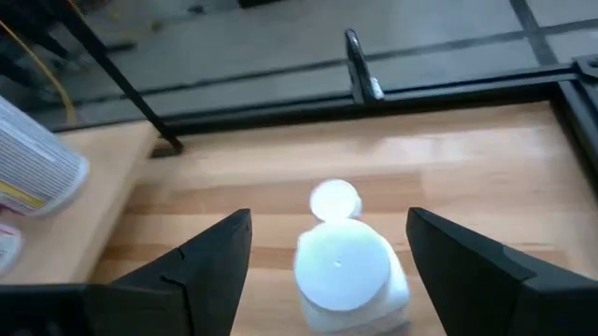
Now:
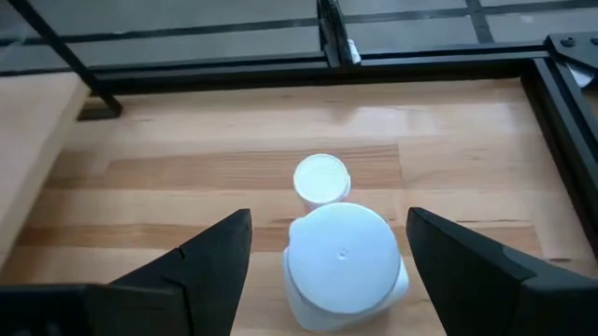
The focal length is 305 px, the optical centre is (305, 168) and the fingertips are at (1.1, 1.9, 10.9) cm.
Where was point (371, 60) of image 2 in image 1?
[395, 94]
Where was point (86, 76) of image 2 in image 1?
[156, 122]
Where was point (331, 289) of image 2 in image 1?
[327, 290]
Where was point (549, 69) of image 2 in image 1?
[577, 91]
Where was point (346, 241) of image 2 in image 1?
[342, 250]
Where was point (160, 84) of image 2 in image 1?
[213, 126]
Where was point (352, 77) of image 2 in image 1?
[380, 110]
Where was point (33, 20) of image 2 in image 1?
[118, 79]
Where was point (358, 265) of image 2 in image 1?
[351, 270]
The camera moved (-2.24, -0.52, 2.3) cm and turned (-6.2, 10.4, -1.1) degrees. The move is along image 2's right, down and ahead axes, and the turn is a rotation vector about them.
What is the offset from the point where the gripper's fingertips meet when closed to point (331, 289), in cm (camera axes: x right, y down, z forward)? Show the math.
Match in image 1: (327, 290)
Lens distortion: small
With the camera's turn undone = (327, 290) rotated by (6.2, -10.4, 1.1) degrees = (270, 253)
Parallax in x = 270 − 331 = -61 px
Pixels from centre = 270 − 305 = -35 px
Depth = (focal length × move right − pixels from centre × move ahead) ÷ parallax = (305 × (-2.24) − (-35) × 2.3) ÷ (-61) = (-683.2 − (-80.5)) ÷ (-61) = -602.7 ÷ (-61) = 9.9 cm
Right of the camera = (x − centre x) × depth ÷ focal length = (331 − 305) × 9.9 ÷ 305 = 0.8 cm
Down from the camera = (y − centre y) × depth ÷ focal length = (289 − 168) × 9.9 ÷ 305 = 3.9 cm
From the fingertips = (right, down, depth) − fingertips = (0.8, 3.9, 9.9) − (1.1, 1.9, 10.9) = (-0.3, 2.0, -1.0) cm
Between the fingers? maybe
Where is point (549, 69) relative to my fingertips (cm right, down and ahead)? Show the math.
Match in image 1: (577, 91)
Lens distortion: small
With the camera's turn undone = (577, 91) rotated by (6.2, -10.4, 1.1) degrees = (498, 72)
Parallax in x = 498 − 549 = -51 px
Pixels from centre = 498 − 305 = 193 px
Depth = (focal length × move right − pixels from centre × move ahead) ÷ parallax = (305 × (-2.24) − 193 × 2.3) ÷ (-51) = (-683.2 − 443.9) ÷ (-51) = -1127.1 ÷ (-51) = 22.1 cm
Right of the camera ≈ 18.0 cm
Down from the camera ≈ -7.3 cm
From the fingertips = (right, down, depth) − fingertips = (18.0, -7.3, 22.1) − (1.1, 1.9, 10.9) = (16.9, -9.2, 11.2) cm
Between the fingers? no
